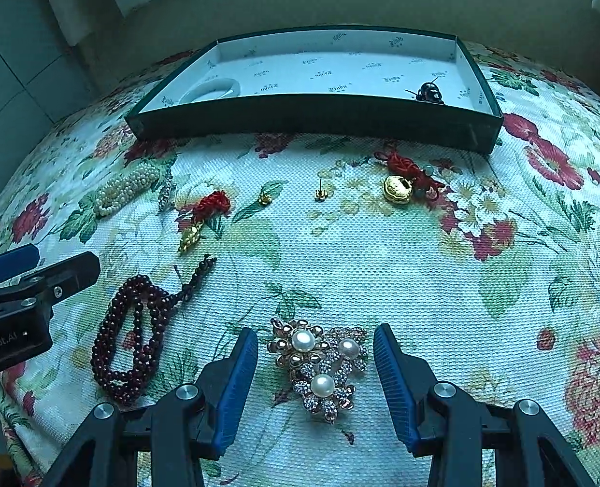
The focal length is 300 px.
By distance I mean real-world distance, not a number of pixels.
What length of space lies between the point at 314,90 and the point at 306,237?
0.574ft

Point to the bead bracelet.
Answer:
(129, 339)

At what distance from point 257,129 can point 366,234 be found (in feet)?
0.436

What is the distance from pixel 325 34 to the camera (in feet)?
1.025

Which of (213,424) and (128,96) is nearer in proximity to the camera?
(213,424)

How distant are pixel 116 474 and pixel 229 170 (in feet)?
0.651

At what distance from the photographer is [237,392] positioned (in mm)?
85

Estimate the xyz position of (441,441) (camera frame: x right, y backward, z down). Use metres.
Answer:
(0.036, -0.057, 0.051)

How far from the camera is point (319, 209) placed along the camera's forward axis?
175mm

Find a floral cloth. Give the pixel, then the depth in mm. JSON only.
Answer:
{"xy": [530, 276], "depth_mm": 128}

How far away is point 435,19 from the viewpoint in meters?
0.422

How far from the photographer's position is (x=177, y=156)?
23.7 cm

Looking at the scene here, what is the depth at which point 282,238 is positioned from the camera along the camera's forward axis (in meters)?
0.168

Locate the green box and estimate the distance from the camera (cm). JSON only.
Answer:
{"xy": [313, 124], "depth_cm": 21.2}

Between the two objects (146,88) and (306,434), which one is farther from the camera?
(146,88)

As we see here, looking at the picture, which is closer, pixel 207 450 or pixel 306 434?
pixel 207 450

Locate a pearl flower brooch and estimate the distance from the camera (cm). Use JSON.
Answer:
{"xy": [322, 372], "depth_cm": 10.8}

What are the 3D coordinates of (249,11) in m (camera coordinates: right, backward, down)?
(-0.114, -0.480, -0.493)

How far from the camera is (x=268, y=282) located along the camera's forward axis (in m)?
0.153

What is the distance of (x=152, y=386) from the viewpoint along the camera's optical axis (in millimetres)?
128

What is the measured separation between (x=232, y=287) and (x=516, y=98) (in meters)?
0.336
